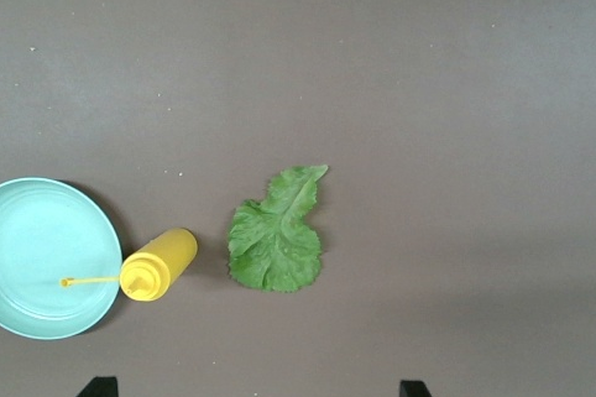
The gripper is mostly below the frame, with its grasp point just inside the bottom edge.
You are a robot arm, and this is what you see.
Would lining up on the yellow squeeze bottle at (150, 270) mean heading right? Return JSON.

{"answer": false}

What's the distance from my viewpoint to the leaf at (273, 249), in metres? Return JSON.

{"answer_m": 0.577}

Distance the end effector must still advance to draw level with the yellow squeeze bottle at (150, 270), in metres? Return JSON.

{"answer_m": 0.276}

